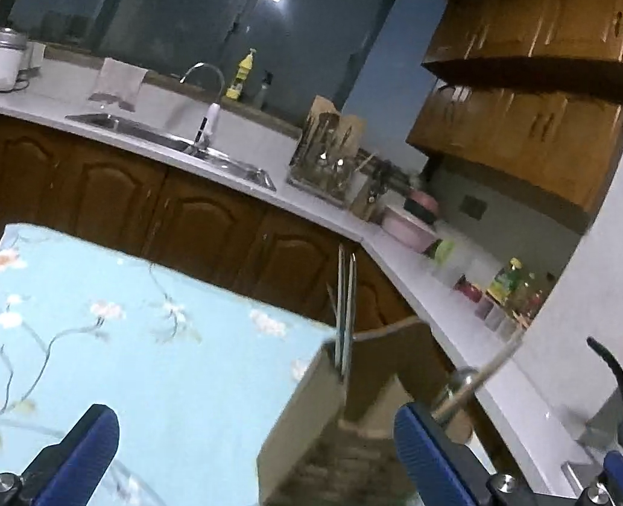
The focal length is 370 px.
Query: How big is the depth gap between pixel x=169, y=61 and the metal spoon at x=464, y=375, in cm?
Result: 126.6 centimetres
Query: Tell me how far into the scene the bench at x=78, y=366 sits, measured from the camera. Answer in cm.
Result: 28.9 centimetres
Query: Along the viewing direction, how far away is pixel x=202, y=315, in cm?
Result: 48.0 centimetres
